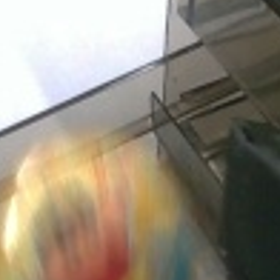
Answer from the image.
How far off is the spot at (61, 55) from whoever took this picture? [m] 0.254 metres
Check whether the distance from the camera to the spot at (21, 58) is below 0.15 metres. (Y/N) N
How much farther off is the spot at (135, 24) than the spot at (270, 141)? [m] 0.172 metres
Please compute the straight-line distance between the spot at (270, 141) and the spot at (21, 58). [m] 0.176 metres
What is the distance between the camera and the spot at (15, 118)? [m] 0.233 metres
